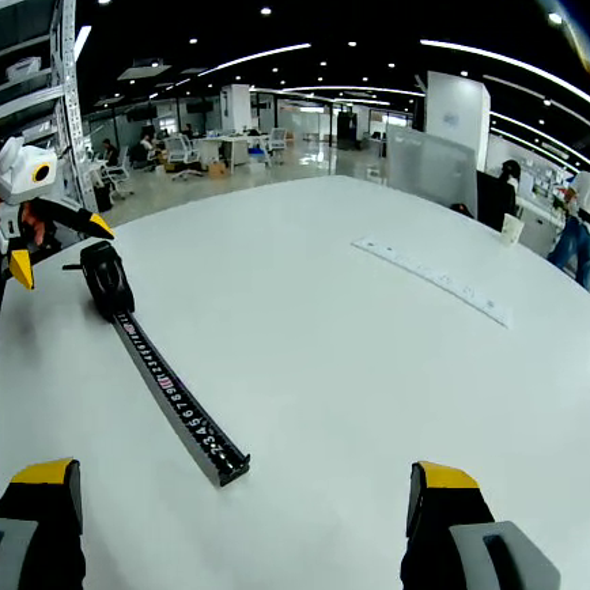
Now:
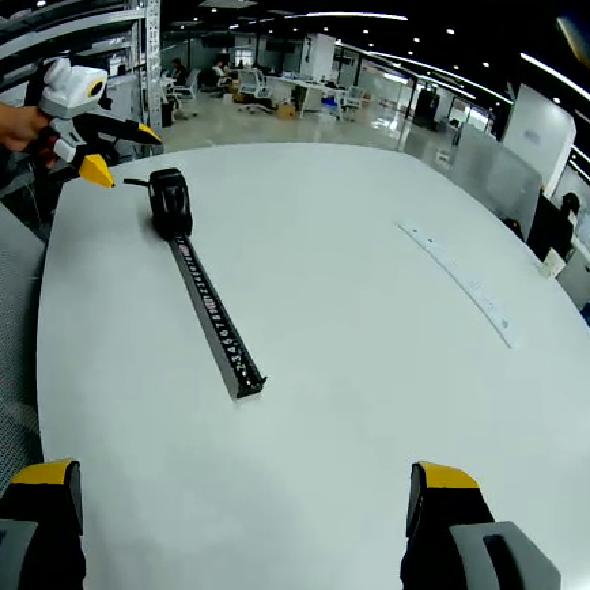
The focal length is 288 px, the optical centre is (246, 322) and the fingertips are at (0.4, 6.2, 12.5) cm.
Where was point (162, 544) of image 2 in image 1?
out of view
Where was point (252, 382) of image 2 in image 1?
[234, 464]
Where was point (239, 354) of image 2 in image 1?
[212, 434]
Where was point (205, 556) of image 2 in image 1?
out of view
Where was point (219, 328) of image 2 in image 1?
[181, 409]
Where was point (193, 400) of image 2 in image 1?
[170, 496]
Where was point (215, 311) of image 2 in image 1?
[174, 390]
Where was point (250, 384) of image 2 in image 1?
[233, 466]
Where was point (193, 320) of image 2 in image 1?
[152, 404]
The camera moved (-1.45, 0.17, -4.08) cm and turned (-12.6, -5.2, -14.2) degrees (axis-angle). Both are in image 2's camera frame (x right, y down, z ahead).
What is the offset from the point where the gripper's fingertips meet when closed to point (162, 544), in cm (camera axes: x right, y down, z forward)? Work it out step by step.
Same point in image 1: out of view, so can't triangulate
Depth ≈ 16.2 cm
Right of the camera ≈ -6.3 cm
Down from the camera ≈ 16.6 cm
From the fingertips = (right, down, depth) − fingertips = (-6.3, 16.6, 16.2) − (0.4, 6.2, 12.5) = (-6.7, 10.4, 3.7) cm
Is that point where the fingertips would close? no
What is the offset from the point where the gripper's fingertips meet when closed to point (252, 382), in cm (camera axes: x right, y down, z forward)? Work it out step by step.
Same point in image 1: (234, 464)
Lens distortion: too large to triangulate
Depth ≈ 23.7 cm
Right of the camera = (x − centre x) × depth ÷ focal length = (252 − 246) × 23.7 ÷ 288 = 0.5 cm
Down from the camera = (y − centre y) × depth ÷ focal length = (382 − 322) × 23.7 ÷ 288 = 4.9 cm
From the fingertips = (right, down, depth) − fingertips = (0.5, 4.9, 23.7) − (0.4, 6.2, 12.5) = (0.1, -1.3, 11.2) cm
Is that point where the fingertips would close? no
